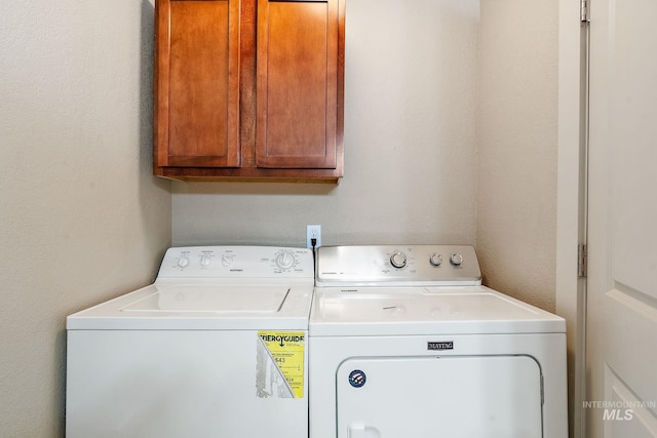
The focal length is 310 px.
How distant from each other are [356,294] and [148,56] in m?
1.36

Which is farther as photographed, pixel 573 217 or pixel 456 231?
pixel 456 231

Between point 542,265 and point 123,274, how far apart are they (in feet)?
5.16

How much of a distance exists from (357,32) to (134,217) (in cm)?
140

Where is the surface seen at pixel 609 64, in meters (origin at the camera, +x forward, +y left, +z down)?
(0.86, -0.77, -0.43)

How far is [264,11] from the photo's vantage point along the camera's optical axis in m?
1.28

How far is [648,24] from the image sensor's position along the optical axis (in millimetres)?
727

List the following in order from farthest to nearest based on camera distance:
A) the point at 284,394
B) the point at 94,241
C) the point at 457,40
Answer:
the point at 457,40 > the point at 94,241 > the point at 284,394

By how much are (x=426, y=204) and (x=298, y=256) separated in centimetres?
73

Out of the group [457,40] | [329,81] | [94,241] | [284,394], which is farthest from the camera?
[457,40]

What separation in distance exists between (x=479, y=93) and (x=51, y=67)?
1751 mm

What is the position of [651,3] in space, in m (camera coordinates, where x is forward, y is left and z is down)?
(0.72, -0.74, -0.49)

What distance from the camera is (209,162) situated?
1.30m

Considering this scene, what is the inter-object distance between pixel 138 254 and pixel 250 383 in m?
0.81

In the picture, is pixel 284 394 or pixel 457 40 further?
pixel 457 40

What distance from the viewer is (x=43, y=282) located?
34.3 inches

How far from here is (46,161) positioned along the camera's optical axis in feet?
2.91

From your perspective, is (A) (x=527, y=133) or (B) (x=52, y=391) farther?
(A) (x=527, y=133)

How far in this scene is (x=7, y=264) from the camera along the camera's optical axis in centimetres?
78

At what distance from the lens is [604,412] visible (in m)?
0.87

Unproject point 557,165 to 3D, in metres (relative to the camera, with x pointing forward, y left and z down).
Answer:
(1.03, -0.76, -0.18)

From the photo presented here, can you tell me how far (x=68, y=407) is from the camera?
870 millimetres

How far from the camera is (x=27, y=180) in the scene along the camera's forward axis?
0.83m
